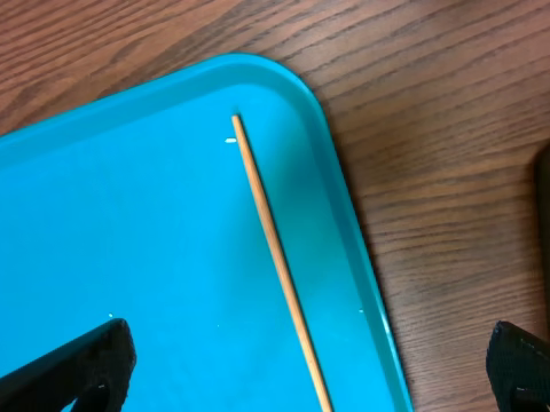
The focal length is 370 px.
[request] Guess how far the wooden chopstick is from the lens. Reply in plain English.
[reply] The distance from the camera to the wooden chopstick is 22.2 cm.
[request] left or right for the wooden chopstick
Reply in plain English.
[reply] The lateral correction needed for the wooden chopstick is to the left.
